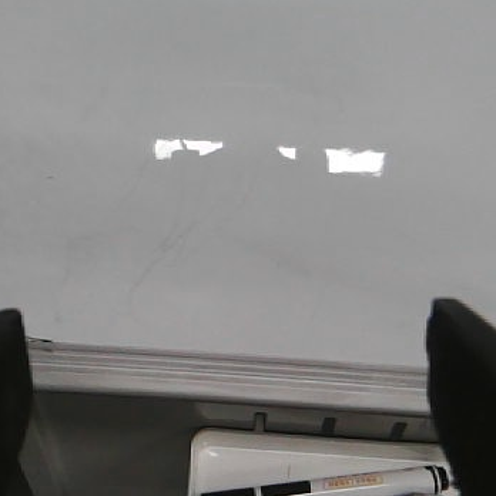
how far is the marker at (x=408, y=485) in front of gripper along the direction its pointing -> 0.21 meters
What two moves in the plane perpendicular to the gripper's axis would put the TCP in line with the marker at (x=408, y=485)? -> right 0.11 meters, down 0.24 meters
